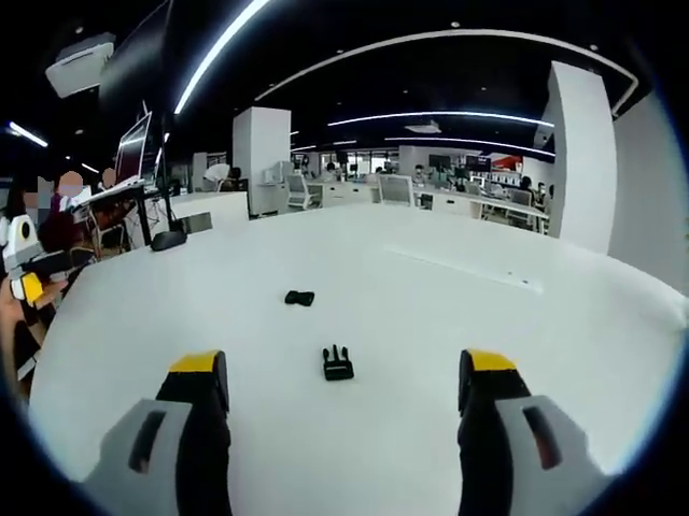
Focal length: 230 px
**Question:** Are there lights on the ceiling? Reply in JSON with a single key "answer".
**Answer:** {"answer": "yes"}

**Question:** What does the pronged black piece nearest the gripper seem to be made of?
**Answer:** Black plastic

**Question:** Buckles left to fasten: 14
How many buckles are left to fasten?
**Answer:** 14 buckles

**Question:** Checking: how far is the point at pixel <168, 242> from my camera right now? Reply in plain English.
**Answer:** Along the camera's viewing axis, the point at pixel <168, 242> is 41 cm out.

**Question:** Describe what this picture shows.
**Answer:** Two small black buckle pieces lie on a large white table between a pair of gripper fingers, with an open office in the background.

